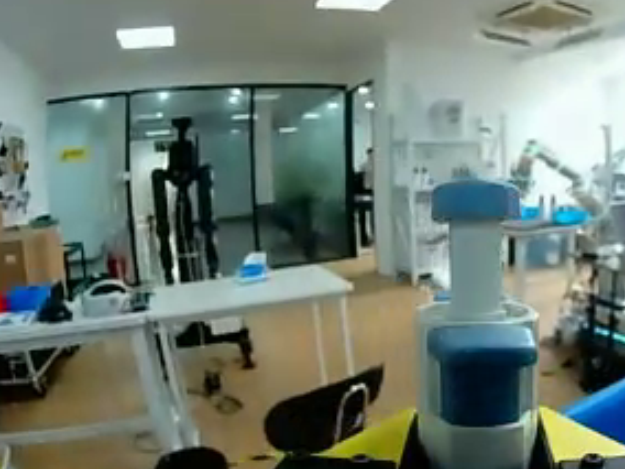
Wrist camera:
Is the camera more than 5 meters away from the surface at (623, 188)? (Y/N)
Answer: N
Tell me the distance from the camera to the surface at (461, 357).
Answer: It's about 0.08 meters away.
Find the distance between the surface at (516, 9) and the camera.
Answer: About 3.47 meters.
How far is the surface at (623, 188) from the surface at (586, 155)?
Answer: Approximately 2.38 meters.
